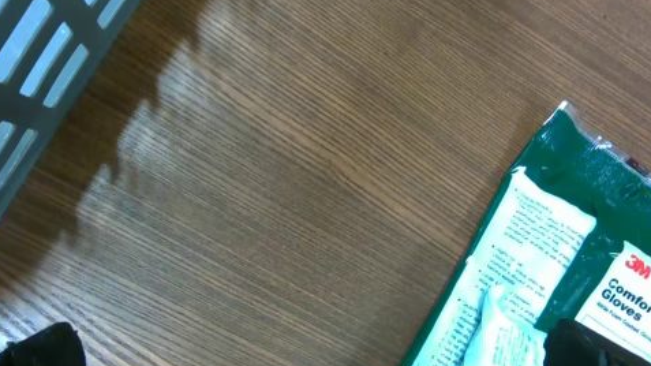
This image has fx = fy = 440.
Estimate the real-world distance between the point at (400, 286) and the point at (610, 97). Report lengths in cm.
The segment joining the point at (400, 286) and the point at (610, 97) has a length of 17.0 cm.
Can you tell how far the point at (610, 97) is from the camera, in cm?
From the lens, the point at (610, 97) is about 26.7 cm away.
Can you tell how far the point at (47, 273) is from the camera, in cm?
The camera sees the point at (47, 273) at a depth of 20.4 cm.
